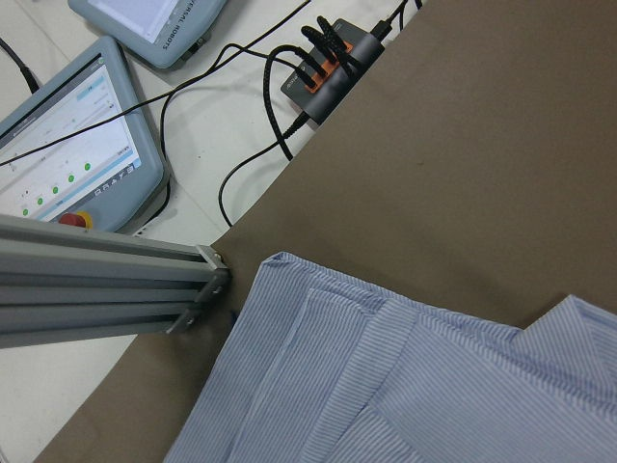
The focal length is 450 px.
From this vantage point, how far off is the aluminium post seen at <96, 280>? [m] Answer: 0.239 m.
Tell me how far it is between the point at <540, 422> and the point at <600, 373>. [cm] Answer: 4.4 cm.
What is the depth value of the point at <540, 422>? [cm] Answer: 26.0 cm.
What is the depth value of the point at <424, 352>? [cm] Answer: 28.6 cm.
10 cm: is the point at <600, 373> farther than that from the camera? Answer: Yes.
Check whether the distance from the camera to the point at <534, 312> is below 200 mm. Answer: No.
